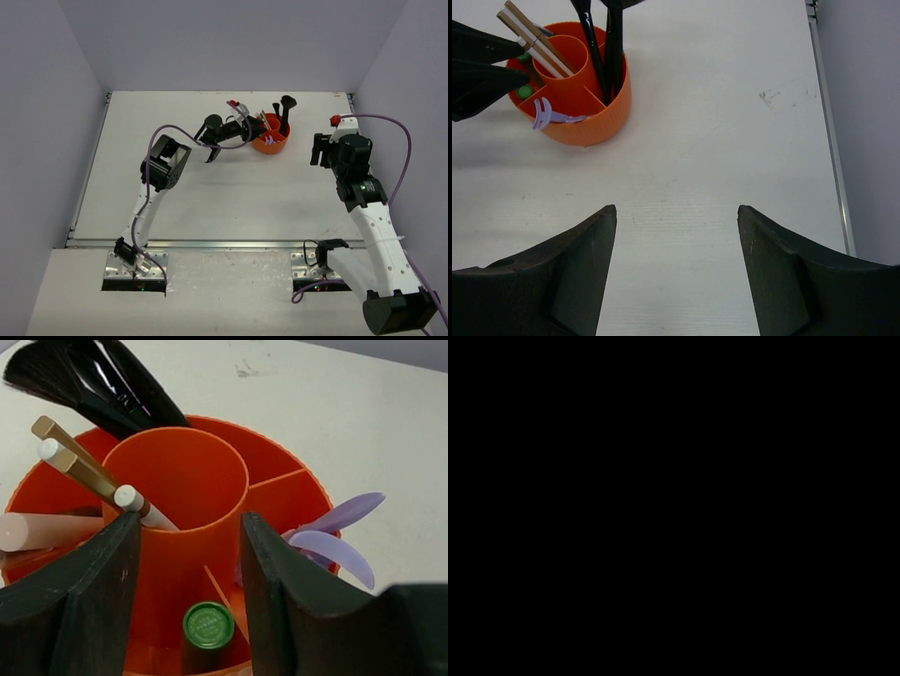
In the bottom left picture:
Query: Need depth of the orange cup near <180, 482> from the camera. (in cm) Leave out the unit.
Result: 21.1
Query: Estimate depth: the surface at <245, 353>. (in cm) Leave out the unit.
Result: 48.8
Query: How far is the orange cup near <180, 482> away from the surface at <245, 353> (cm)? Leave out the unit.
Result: 32.4
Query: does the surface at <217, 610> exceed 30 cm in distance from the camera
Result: No.
